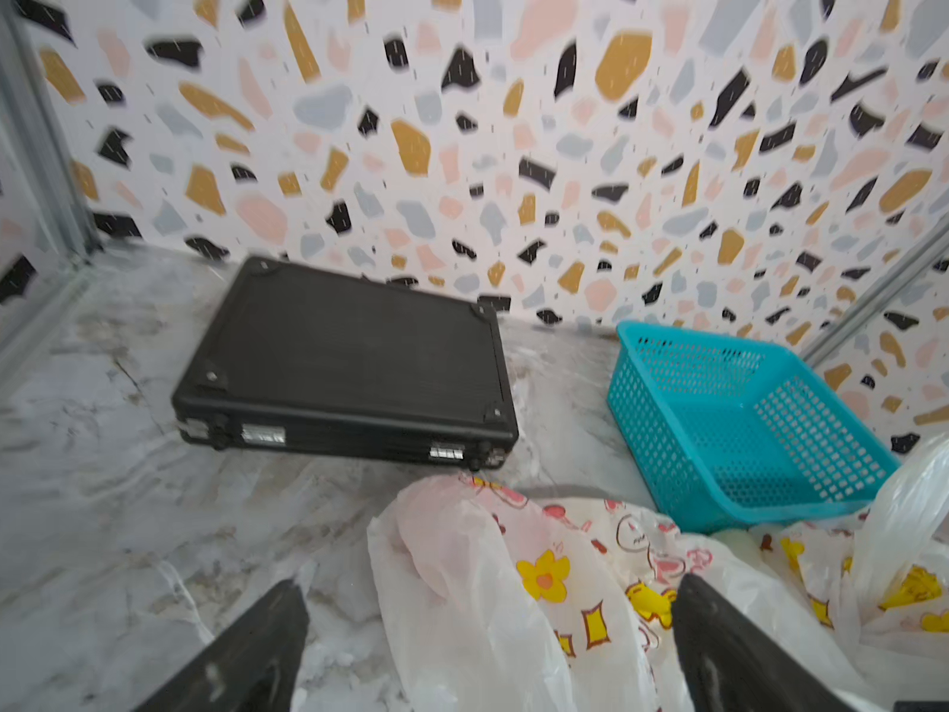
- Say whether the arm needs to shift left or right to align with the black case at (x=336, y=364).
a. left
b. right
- a
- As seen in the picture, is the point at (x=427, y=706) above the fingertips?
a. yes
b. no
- b
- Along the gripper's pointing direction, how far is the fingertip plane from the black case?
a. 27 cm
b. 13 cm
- a
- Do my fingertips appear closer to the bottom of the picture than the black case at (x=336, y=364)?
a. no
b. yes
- b
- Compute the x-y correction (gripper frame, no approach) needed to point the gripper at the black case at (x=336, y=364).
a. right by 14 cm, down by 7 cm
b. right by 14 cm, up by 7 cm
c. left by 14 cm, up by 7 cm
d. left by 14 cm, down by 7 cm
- d
